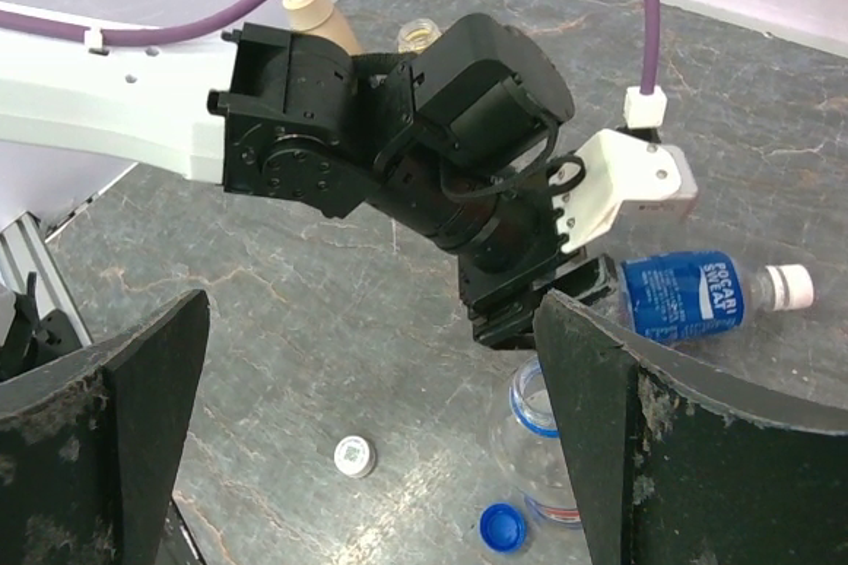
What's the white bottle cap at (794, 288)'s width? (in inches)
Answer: 1.0 in.
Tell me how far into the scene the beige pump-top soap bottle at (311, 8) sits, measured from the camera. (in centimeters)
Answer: 54.7 cm.
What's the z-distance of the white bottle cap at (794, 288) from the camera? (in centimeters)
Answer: 37.6 cm.
